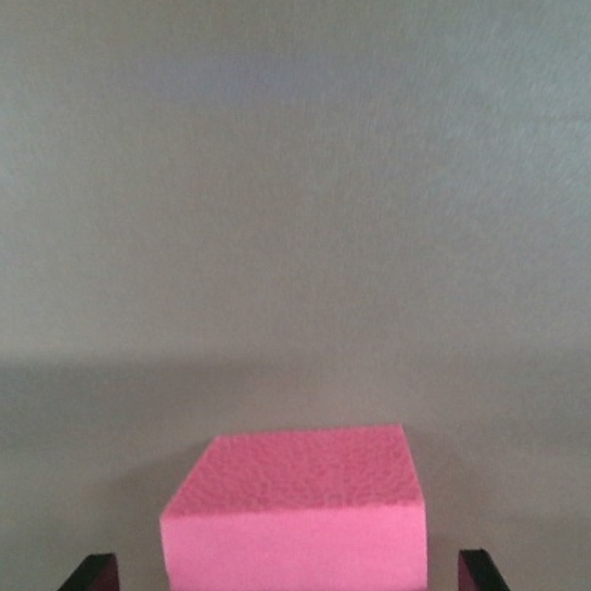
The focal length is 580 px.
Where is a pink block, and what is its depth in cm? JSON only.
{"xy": [294, 529], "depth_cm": 13.0}
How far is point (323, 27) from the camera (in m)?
0.164
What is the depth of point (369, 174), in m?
0.170
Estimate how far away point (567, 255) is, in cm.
17.2
